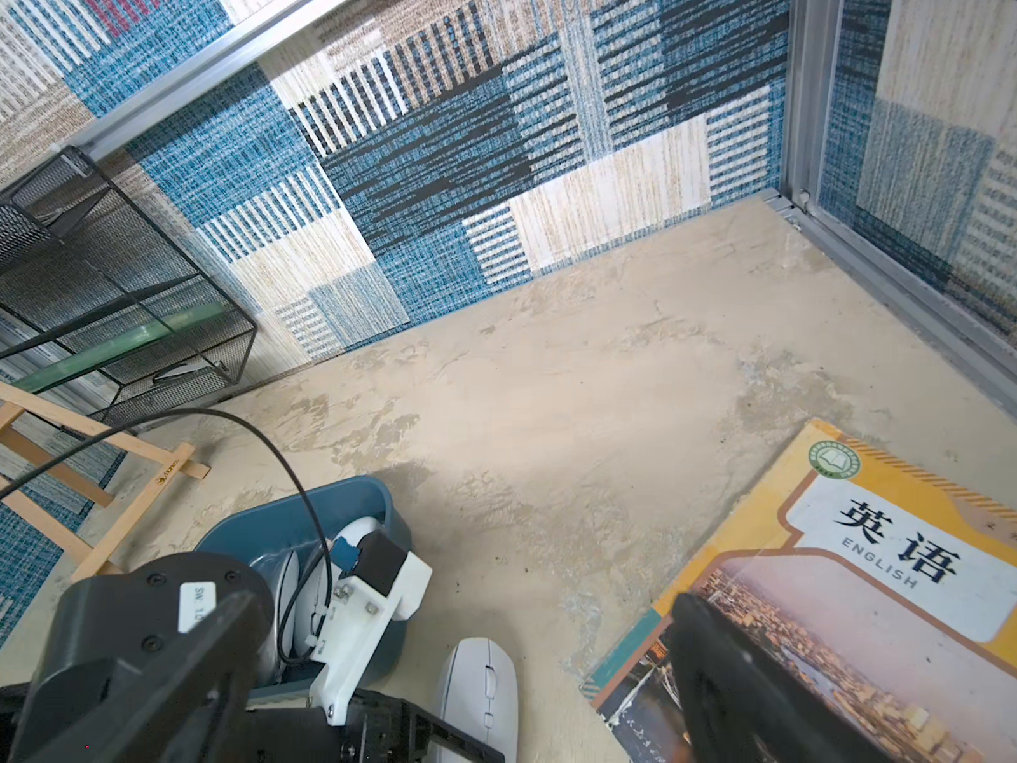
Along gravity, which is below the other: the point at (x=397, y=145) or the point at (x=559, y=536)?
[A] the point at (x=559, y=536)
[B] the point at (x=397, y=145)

A

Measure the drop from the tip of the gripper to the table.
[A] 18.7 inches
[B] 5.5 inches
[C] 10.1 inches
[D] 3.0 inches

C

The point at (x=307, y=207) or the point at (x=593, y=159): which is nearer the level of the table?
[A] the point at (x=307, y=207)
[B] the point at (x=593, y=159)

B

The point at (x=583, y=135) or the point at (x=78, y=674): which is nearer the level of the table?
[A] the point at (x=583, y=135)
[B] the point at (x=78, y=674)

A

